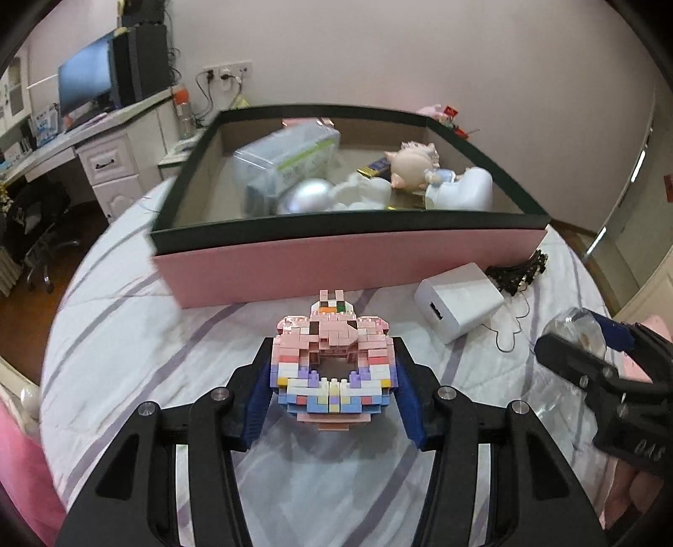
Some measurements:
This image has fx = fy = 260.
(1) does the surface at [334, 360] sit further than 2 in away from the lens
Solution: yep
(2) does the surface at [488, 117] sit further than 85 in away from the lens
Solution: nope
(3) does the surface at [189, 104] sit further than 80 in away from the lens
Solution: nope
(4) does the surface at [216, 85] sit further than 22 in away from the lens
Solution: yep
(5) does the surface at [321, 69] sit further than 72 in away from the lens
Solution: nope
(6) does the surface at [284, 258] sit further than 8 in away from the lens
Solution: nope
